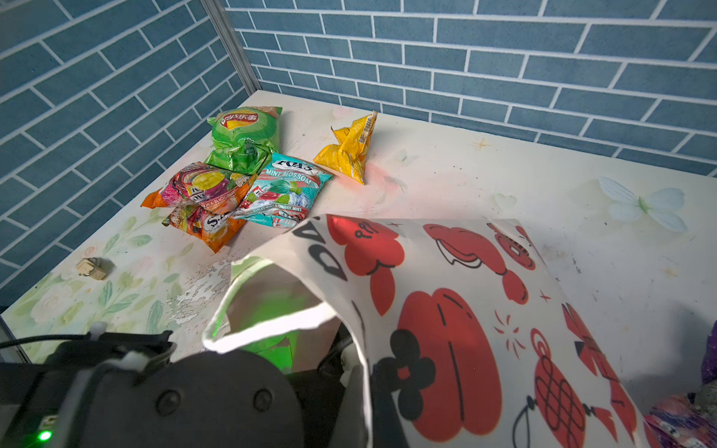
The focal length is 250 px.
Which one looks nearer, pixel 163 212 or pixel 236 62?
pixel 163 212

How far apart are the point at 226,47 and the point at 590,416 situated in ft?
3.031

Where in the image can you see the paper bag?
(465,329)

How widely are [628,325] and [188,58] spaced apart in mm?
950

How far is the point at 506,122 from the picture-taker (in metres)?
0.489

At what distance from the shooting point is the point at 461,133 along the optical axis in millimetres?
509

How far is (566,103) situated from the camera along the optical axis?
42.1cm

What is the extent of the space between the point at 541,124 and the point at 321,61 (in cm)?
48.3

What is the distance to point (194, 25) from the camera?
605 mm

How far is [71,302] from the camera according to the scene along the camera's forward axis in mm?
439

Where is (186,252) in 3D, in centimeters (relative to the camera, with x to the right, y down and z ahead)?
(-32.2, 2.9, 45.7)

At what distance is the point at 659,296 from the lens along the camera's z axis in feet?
1.010

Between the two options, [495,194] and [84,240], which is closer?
[495,194]

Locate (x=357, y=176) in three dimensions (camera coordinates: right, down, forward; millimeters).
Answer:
(-13, -101, 464)

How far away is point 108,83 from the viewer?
0.512 metres

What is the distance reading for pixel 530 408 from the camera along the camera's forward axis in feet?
0.383

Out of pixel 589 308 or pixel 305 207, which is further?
pixel 305 207

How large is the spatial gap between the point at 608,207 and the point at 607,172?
7.0 centimetres
